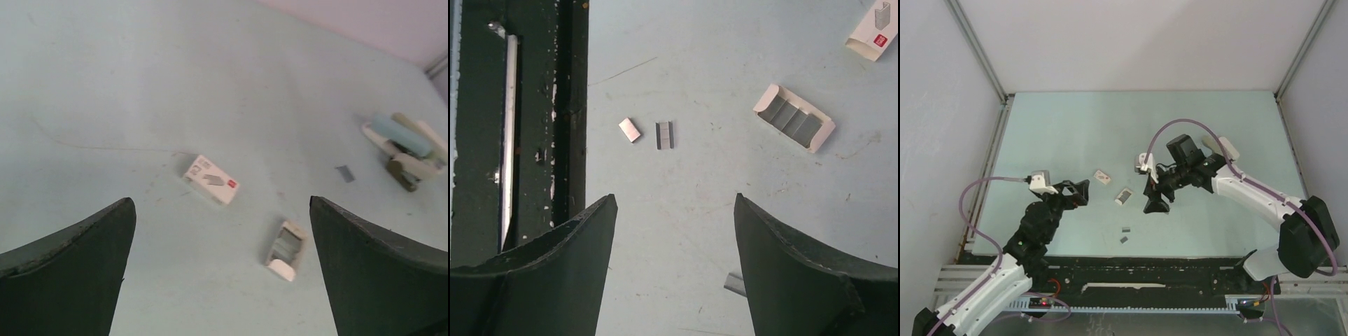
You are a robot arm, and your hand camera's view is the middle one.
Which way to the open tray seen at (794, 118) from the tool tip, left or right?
Confirmed: right.
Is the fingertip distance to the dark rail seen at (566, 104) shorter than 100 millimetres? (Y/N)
N.
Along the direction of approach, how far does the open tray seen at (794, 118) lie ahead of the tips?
I'd say 12.1 centimetres.
